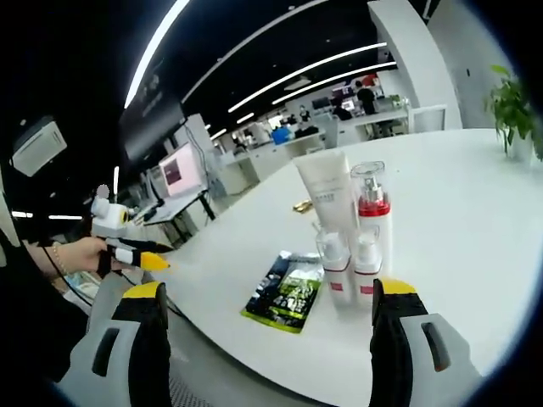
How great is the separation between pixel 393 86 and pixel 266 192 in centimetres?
462.5

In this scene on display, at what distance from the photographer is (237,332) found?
22.9cm

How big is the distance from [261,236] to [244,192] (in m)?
3.469

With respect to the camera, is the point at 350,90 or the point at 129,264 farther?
the point at 350,90

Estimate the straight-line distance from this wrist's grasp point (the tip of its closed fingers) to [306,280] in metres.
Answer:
0.173

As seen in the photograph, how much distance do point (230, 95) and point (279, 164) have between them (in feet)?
9.081

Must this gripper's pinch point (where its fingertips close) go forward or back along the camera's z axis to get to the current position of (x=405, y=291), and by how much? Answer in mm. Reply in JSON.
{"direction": "back", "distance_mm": 58}

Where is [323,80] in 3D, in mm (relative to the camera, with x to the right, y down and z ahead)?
(1612, -3658, 4162)

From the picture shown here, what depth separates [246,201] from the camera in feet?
2.715

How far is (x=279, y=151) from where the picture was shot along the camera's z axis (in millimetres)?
2806

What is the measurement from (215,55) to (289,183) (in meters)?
3.000

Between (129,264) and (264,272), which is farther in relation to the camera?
(264,272)

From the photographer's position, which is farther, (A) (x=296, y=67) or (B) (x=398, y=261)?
(A) (x=296, y=67)

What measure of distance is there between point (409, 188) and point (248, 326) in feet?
1.562

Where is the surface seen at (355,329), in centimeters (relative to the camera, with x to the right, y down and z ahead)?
(10.9, 15.5, 16.5)

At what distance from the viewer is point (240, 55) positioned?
247.9cm

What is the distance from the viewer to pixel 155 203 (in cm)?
134.0

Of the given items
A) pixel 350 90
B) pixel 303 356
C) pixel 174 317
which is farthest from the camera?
pixel 350 90

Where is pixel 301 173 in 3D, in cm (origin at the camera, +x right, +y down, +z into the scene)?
(3.9, -3.7, 20.7)

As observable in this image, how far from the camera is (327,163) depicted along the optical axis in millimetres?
186

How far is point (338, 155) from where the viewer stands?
0.578 feet

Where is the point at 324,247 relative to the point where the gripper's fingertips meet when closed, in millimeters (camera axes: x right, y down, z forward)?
(45, -13, 46)

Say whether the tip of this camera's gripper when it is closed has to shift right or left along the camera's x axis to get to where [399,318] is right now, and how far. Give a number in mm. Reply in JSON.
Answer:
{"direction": "right", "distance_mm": 49}

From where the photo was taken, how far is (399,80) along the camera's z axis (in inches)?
104.08

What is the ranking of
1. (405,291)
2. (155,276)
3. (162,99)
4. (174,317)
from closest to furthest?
(405,291) → (174,317) → (155,276) → (162,99)

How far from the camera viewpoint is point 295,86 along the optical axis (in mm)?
4524

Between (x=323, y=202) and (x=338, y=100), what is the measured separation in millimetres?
5195
